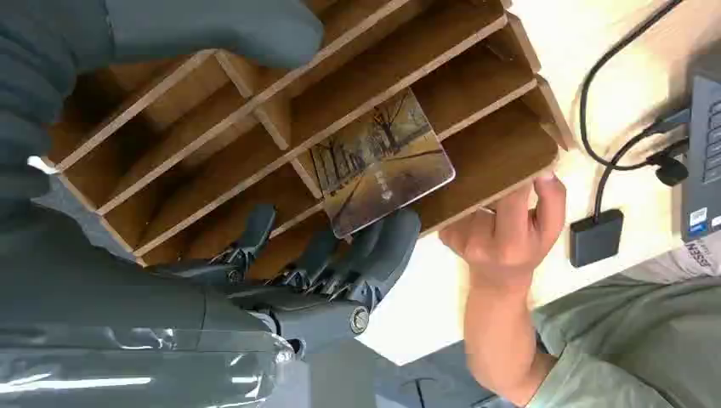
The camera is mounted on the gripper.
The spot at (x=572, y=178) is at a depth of 0.359 m.
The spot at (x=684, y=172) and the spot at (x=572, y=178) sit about 0.091 m from each other.
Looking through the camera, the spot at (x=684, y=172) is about 0.332 m away.
